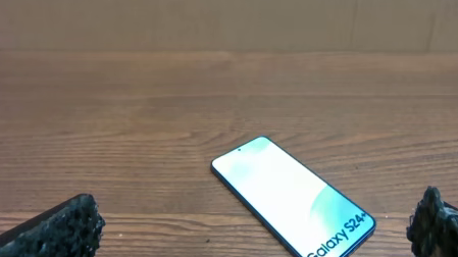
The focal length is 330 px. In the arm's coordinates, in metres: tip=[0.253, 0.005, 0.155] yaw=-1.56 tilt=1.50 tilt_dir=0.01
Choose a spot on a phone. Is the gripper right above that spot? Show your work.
Phone: at (312, 217)
Going straight down, the gripper lands: below the image
Error right in the image ≈ 0.045 m
Error up in the image ≈ 0.129 m
Image right, in the arm's axes = (cos(yaw), sin(yaw)) = (cos(-1.56), sin(-1.56)) = (0.011, -1.000)
Image up, in the arm's axes = (-sin(yaw), cos(yaw)) = (1.000, 0.011)
Move = error right × image right + error up × image up = 0.045 × (0.011, -1.000) + 0.129 × (1.000, 0.011) = (0.129, -0.044) m
Target = tip + move = (0.253, 0.005) + (0.129, -0.044) = (0.382, -0.039) m
Distance to move = √(0.129² + (-0.044)²) = 0.136 m
Lined up (within 0.02 m)? 0.136 ≥ 0.02, so no
